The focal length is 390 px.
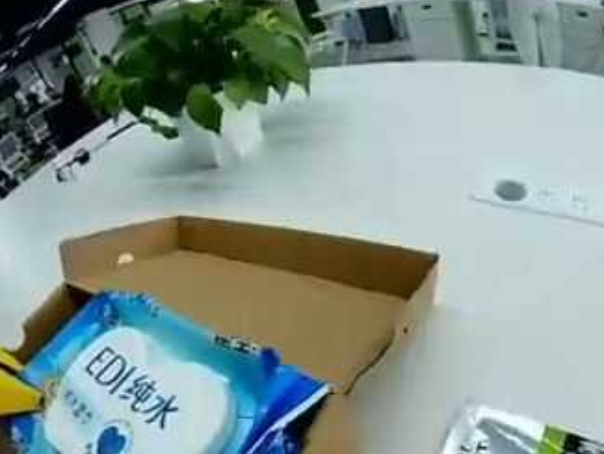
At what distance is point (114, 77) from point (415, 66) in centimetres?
68.1

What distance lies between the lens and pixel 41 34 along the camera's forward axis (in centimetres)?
459.3

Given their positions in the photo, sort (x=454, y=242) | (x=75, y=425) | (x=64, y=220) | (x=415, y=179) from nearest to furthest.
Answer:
(x=75, y=425) → (x=454, y=242) → (x=415, y=179) → (x=64, y=220)

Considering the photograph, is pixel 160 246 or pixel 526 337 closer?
pixel 526 337

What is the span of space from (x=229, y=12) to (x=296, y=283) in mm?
442

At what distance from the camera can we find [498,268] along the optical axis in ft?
1.048

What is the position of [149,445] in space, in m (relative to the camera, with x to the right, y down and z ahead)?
(-0.055, 0.080, 0.120)

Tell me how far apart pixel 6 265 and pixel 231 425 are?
81.0 cm

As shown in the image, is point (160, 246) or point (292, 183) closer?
point (160, 246)

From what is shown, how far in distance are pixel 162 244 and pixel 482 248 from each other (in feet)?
1.109

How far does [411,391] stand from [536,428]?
9.6cm

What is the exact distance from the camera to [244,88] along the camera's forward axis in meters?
0.549

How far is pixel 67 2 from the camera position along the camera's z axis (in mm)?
4626

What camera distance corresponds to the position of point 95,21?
16.358 ft

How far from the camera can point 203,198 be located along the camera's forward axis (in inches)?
23.01

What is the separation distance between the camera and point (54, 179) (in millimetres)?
1105

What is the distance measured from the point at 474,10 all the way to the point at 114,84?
10.098 ft

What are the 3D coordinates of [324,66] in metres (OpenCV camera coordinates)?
(0.192, -1.123, 2.579)

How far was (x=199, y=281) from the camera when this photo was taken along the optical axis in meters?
0.333

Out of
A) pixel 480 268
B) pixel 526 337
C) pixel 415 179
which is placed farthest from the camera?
pixel 415 179

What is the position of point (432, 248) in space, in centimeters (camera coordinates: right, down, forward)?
(12.5, 1.6, 36.3)

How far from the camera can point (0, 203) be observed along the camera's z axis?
3.942 feet

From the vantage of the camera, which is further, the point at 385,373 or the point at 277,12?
the point at 277,12
